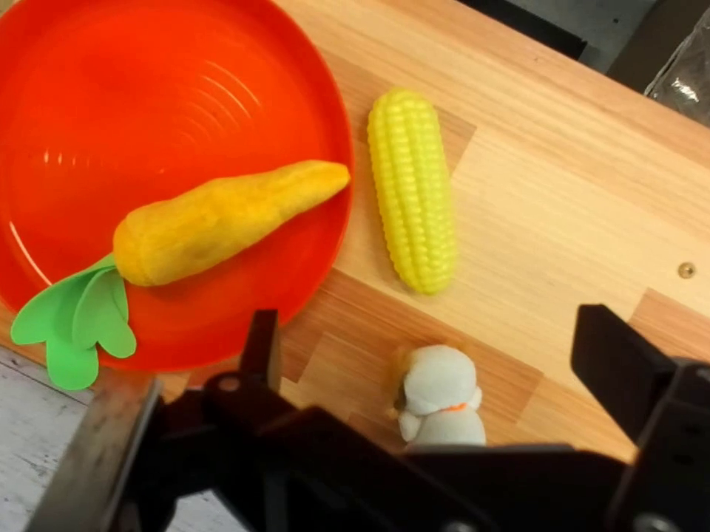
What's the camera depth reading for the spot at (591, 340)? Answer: 15.4 cm
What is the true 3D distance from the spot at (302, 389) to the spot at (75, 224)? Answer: 13.8 cm
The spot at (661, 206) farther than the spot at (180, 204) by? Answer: 3.8 cm
